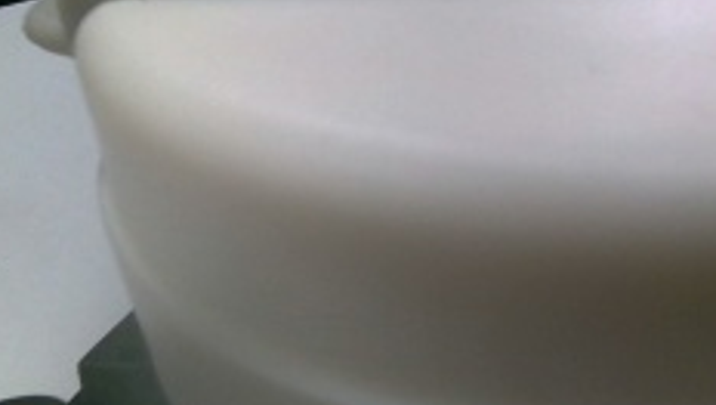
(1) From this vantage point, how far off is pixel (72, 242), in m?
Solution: 0.232 metres
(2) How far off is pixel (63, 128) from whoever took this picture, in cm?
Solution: 29.7 centimetres
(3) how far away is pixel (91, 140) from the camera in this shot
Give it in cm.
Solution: 28.8 centimetres
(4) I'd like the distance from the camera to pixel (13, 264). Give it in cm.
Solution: 22.4 centimetres
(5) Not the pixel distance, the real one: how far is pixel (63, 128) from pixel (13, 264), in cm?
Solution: 8.9 centimetres
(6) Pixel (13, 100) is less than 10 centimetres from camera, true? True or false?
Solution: false
